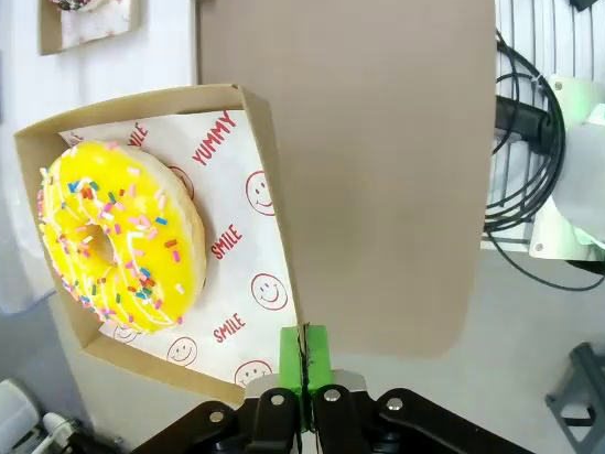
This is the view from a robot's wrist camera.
- Looking at this photo, what's the depth of the cardboard tray at (138,109)?
(1) 144 mm (2) 35 mm (3) 71 mm
- 1
- Can you estimate how far the spot at (310,353) is from the cardboard tray at (138,109)?
(1) 38 mm (2) 193 mm (3) 65 mm (4) 112 mm
- 4
- Now find how far the spot at (43,409) is from the spot at (149,368).
(1) 4289 mm (2) 6312 mm (3) 2914 mm
- 3
- Which lies at a shorter distance from the camera: the spot at (159,368) or the spot at (22,352)?
(1) the spot at (159,368) (2) the spot at (22,352)
- 1
- Tell me the distance from the camera to the spot at (93,23).
(1) 157 mm (2) 71 mm (3) 344 mm
- 3
- I want the depth gap: how far behind the spot at (495,245) is the spot at (43,409)?
(1) 956 mm (2) 1723 mm
- 2
